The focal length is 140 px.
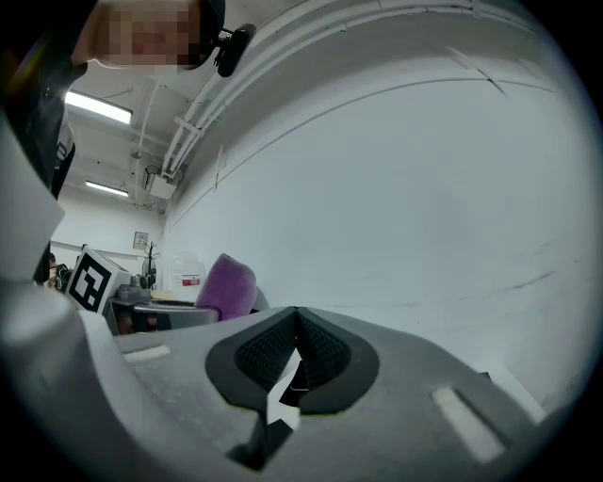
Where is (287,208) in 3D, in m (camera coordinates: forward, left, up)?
(0.757, 0.057, 0.167)

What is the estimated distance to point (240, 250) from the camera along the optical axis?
0.943 m

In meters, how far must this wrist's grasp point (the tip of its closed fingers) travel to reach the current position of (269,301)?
0.709

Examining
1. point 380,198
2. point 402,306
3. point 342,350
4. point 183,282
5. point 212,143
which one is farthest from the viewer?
point 212,143

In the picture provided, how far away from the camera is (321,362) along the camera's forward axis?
73mm

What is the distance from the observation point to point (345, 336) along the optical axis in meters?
0.066

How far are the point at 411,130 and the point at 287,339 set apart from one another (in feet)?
2.733

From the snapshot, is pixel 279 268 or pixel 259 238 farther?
pixel 259 238

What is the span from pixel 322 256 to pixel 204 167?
2.244 metres

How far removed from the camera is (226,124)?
5.369 ft

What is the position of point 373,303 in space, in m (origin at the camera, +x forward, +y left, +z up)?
(0.464, -0.278, -0.238)

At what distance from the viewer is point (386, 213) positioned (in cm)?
48.5

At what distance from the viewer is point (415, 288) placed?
392 millimetres

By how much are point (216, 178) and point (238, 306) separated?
1.702 metres

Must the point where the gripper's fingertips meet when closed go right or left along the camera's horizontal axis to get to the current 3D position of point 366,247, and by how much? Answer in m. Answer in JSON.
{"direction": "right", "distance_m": 0.266}

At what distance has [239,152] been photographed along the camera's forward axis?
4.015 ft

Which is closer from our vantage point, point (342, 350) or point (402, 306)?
point (342, 350)

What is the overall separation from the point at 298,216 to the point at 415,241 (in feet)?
1.706

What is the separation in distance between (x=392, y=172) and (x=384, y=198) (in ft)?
0.386

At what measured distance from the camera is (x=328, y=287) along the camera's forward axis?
57.3cm

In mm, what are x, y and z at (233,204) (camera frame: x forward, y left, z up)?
(1092, 533, 284)

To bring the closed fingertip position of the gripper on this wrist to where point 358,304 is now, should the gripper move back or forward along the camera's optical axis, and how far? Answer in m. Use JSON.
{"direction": "forward", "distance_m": 0.388}

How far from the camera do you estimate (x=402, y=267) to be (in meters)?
0.430

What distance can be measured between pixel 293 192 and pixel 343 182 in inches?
10.83

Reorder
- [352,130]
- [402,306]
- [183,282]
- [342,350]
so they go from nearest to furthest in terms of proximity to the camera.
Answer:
[342,350] < [402,306] < [352,130] < [183,282]

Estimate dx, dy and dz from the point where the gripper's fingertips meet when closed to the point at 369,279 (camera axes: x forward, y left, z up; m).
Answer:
(0.381, -0.273, -0.095)

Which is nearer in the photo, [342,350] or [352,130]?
[342,350]
